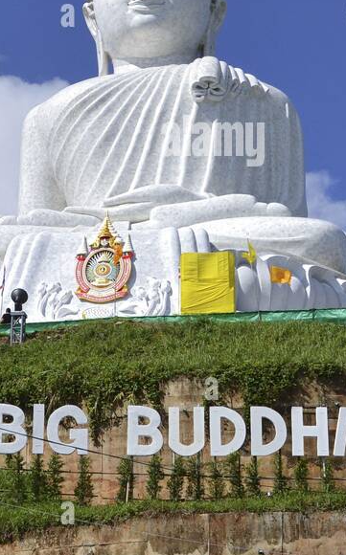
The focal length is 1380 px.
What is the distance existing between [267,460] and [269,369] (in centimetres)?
144

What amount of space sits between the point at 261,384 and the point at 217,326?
8.26 ft

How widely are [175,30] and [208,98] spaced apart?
109 inches

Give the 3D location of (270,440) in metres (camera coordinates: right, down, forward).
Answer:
(1.27, 2.12, 18.07)

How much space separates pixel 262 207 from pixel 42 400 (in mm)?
7664

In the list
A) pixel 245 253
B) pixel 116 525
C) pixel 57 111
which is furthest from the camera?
pixel 57 111

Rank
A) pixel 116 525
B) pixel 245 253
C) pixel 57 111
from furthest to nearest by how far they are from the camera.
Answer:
pixel 57 111
pixel 245 253
pixel 116 525

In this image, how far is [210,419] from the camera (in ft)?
58.5

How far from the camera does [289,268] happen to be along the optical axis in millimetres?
23947

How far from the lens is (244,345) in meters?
19.6

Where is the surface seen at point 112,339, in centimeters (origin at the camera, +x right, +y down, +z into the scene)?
(-90, 92, 2075)

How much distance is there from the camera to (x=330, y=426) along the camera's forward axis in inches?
725

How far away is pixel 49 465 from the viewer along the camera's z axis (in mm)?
18164

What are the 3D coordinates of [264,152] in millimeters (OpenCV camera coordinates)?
(1823, -2503, 27447)

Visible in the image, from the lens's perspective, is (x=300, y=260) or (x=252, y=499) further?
(x=300, y=260)

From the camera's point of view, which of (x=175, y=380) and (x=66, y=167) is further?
(x=66, y=167)

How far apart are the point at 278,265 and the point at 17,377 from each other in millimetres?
6043

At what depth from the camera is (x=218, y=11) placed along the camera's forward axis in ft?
99.7

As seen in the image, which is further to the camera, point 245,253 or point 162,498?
point 245,253

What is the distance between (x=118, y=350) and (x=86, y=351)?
1.51 ft

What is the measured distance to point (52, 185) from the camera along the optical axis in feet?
92.4

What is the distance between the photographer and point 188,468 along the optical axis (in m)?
17.8

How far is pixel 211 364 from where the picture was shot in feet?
61.9
